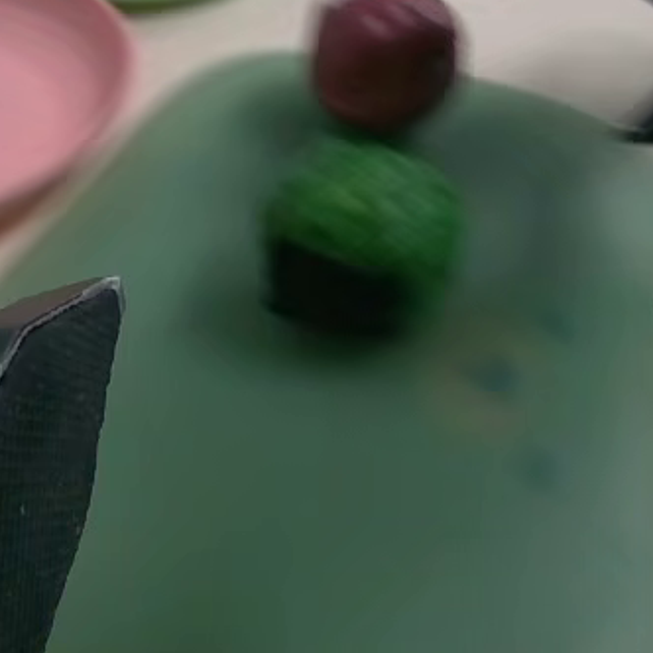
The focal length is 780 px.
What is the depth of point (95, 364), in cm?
8.9
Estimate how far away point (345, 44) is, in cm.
27.3
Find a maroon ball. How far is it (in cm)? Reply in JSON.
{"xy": [382, 56], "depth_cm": 27.2}
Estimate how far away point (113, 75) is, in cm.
30.4
